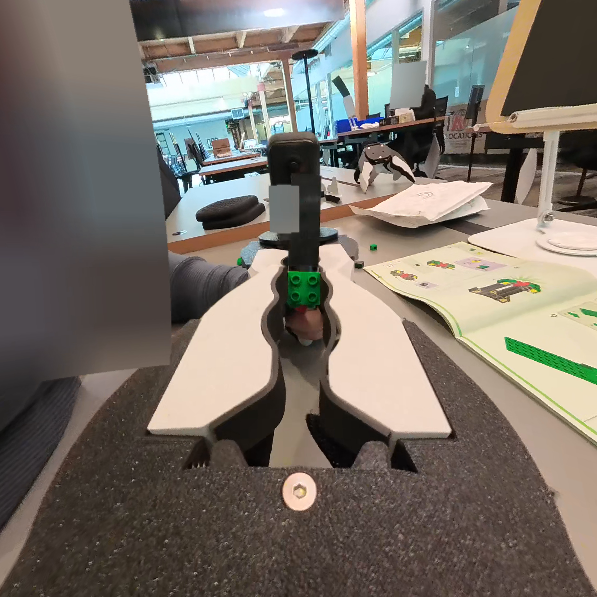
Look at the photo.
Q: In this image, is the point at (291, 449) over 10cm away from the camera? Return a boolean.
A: True
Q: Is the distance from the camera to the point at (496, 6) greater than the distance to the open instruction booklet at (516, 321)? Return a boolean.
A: True
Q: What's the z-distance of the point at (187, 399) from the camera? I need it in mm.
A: Maybe 70mm.
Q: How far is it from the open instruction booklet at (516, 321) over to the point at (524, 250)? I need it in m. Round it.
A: Best guess: 0.18m.
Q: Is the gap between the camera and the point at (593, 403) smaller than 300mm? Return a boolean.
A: True
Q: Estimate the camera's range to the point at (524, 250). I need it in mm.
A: About 393mm.
